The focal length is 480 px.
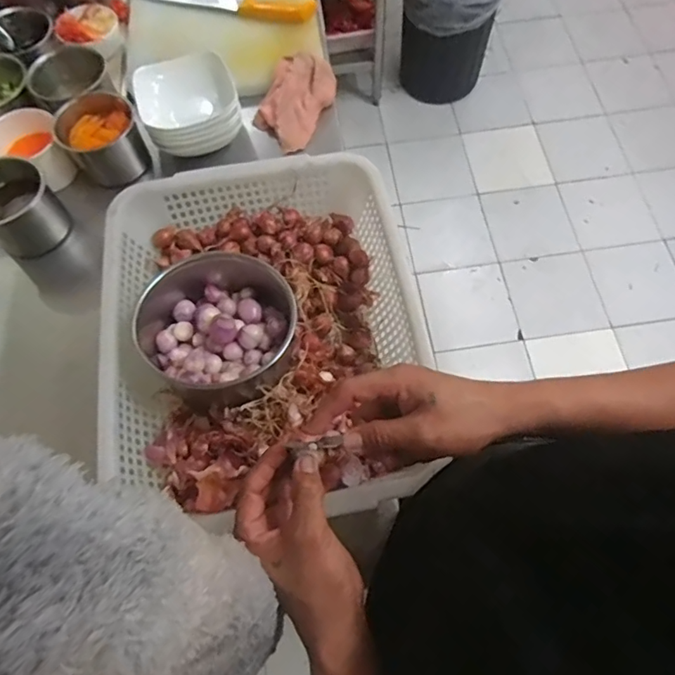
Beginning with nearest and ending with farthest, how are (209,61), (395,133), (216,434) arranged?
(216,434)
(209,61)
(395,133)

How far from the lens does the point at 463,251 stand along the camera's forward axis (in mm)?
1701

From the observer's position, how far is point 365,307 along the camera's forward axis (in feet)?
2.154

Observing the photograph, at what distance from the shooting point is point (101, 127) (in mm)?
740

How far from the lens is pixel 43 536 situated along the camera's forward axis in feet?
0.305

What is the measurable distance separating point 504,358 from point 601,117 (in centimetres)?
110.6

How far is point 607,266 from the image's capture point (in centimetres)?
162.0

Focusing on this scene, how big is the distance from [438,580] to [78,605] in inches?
14.78

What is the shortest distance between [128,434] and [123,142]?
462 millimetres

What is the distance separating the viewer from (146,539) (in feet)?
0.428

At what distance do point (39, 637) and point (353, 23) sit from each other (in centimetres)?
200.4

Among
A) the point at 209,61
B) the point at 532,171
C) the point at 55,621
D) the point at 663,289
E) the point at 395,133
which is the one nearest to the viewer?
the point at 55,621

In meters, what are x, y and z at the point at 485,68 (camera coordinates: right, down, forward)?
(0.606, -1.103, 1.951)

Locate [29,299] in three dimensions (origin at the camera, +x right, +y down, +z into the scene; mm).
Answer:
(-437, -54, 697)

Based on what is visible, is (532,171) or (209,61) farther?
(532,171)

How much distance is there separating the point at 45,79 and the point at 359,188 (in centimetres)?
54.7

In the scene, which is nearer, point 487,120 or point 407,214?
point 407,214

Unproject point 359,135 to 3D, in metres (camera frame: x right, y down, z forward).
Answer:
(0.092, -0.859, 2.045)

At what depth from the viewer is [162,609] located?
14.1 centimetres

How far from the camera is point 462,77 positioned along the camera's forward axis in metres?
1.824

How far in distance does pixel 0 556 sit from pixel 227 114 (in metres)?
0.780

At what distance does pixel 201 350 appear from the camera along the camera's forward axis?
0.579 metres
